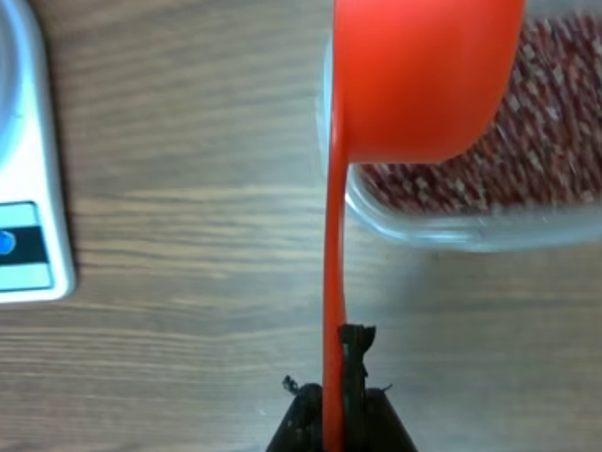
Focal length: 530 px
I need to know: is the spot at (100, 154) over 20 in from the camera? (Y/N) N.
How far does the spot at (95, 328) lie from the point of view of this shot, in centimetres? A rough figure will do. 36 cm.
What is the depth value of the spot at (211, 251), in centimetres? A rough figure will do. 33 cm.
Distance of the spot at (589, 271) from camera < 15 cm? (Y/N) N.
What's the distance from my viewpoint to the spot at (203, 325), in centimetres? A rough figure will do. 34 cm.
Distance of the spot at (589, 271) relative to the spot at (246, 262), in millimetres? 202 mm.
